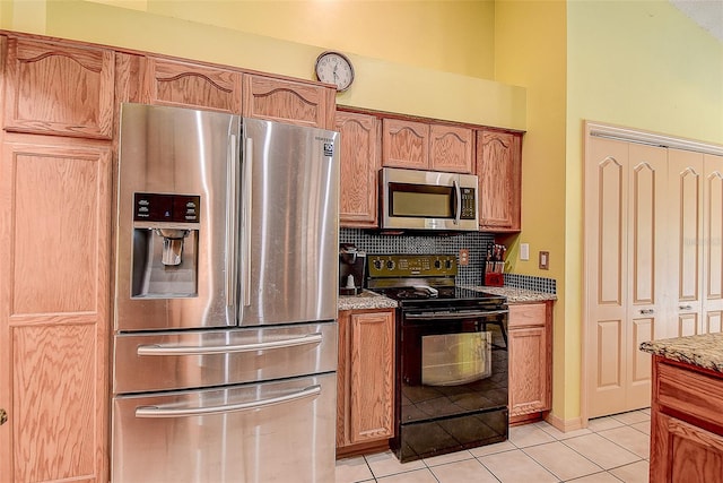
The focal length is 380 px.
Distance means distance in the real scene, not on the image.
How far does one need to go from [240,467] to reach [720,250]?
3.96 metres

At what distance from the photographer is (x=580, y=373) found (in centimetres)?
258

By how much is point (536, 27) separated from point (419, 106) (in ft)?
3.70

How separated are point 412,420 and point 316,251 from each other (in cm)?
115

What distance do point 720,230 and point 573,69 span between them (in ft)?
6.50

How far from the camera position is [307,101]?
210cm

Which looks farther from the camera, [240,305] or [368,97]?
[368,97]

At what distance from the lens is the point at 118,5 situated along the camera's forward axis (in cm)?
239

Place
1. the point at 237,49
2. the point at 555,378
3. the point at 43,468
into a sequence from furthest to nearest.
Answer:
the point at 555,378 → the point at 237,49 → the point at 43,468

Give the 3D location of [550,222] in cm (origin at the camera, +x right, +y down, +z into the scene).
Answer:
(132, -13, 265)

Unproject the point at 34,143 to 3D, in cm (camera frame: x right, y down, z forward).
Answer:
(-142, -43, 165)

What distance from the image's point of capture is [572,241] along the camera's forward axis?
8.38 ft

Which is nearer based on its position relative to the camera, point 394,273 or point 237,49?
point 237,49

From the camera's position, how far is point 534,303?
257 cm

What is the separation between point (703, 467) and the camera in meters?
1.19

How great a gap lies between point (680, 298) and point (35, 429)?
4.19 m

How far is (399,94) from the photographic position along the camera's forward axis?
8.54ft

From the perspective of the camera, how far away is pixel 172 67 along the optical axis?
1.87 metres

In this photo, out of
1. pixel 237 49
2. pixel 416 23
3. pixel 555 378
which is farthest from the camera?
pixel 416 23

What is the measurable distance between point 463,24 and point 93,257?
327 centimetres

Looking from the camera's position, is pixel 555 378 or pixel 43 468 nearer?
pixel 43 468

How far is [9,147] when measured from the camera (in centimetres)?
162

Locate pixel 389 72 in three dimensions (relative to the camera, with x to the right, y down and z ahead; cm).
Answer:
(19, -114, 258)
